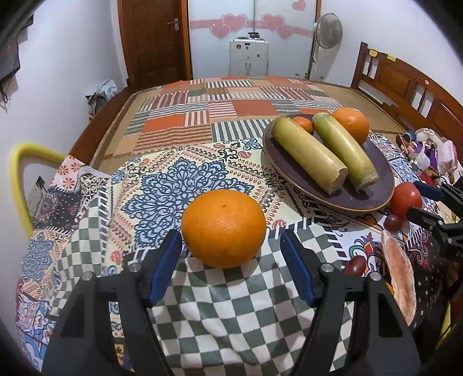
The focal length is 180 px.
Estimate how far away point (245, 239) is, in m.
0.111
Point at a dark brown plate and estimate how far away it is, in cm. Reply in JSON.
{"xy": [373, 197], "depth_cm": 15.6}
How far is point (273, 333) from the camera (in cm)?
9.7
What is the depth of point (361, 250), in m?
0.135
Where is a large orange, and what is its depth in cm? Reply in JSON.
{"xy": [224, 226], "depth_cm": 11.0}
